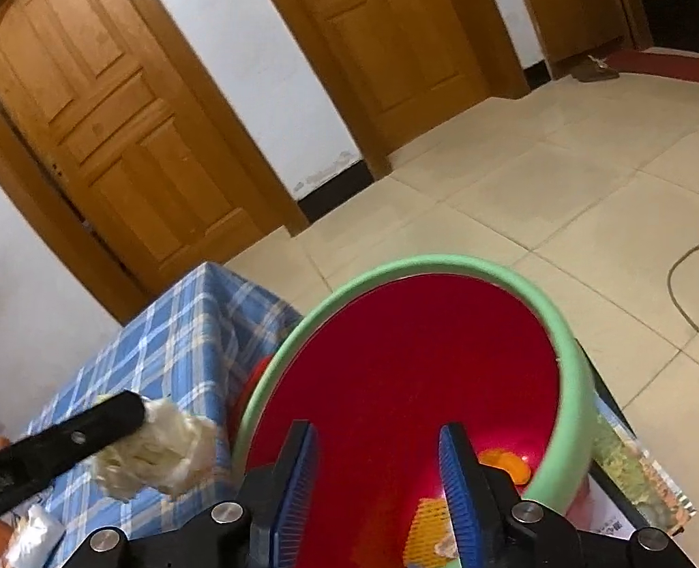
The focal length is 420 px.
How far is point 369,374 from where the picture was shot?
357mm

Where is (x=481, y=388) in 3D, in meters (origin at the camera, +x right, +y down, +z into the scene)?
(0.118, 0.093, 0.359)

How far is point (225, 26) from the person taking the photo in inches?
54.47

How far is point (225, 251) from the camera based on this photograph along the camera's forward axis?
6.664ft

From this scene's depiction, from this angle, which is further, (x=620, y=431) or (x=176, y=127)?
(x=176, y=127)

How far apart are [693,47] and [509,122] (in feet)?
4.527

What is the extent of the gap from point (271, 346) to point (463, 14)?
6.791 feet

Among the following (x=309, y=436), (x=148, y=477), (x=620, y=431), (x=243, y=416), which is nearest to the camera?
(x=309, y=436)

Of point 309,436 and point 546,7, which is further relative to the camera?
point 546,7

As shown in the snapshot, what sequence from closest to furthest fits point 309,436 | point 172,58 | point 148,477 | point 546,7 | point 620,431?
point 309,436 < point 148,477 < point 620,431 < point 172,58 < point 546,7

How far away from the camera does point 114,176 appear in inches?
67.99

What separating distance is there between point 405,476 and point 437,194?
126.5 centimetres

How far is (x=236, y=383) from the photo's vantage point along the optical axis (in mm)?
351

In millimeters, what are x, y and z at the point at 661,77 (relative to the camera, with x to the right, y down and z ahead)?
(1461, -1056, 1442)

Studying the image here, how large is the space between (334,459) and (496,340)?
178 mm

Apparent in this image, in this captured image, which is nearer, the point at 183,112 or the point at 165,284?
the point at 183,112

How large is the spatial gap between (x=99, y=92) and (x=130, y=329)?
5.347 feet

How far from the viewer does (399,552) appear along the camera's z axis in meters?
0.356

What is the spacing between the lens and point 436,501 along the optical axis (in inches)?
15.34

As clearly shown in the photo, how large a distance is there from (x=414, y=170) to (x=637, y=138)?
0.941 meters

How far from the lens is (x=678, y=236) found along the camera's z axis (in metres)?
0.805

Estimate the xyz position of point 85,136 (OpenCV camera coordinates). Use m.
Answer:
(-1.226, -0.705, 1.592)

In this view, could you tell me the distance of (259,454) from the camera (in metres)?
0.293
